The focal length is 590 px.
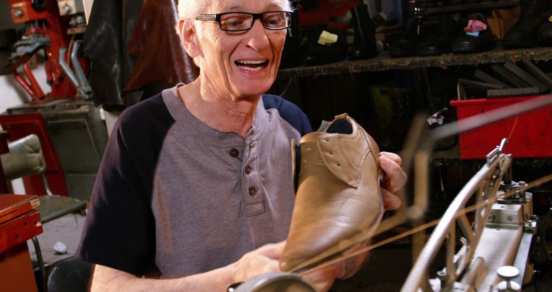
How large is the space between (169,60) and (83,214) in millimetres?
1707

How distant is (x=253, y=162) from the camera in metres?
1.28

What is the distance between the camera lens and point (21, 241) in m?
2.01

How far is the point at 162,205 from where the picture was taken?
1236 millimetres

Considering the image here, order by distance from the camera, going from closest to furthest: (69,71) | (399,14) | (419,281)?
(419,281) < (399,14) < (69,71)

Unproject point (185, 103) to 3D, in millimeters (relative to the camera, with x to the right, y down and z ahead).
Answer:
(-201, -93, 1320)

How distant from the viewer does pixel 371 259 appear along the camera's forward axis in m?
2.82

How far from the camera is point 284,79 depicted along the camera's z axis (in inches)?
122

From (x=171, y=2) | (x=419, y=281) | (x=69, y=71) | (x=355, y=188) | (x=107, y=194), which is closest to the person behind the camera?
(x=419, y=281)

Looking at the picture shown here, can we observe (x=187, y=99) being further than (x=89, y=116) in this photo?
No

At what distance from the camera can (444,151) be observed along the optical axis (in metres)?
2.45

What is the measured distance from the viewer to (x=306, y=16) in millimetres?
3823

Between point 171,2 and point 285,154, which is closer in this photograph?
point 285,154

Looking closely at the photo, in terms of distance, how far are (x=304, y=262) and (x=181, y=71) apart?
6.23ft

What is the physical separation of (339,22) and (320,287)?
9.53 feet

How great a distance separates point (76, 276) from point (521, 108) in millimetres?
1148

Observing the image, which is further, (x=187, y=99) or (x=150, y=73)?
(x=150, y=73)

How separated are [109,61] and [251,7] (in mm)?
1757

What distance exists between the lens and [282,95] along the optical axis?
3.09m

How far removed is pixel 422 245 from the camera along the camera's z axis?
1965mm

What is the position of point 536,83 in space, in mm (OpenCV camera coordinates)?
(988, -237, 2204)

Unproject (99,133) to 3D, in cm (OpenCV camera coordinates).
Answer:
(-115, -8, 393)

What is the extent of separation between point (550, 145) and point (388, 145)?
757 millimetres
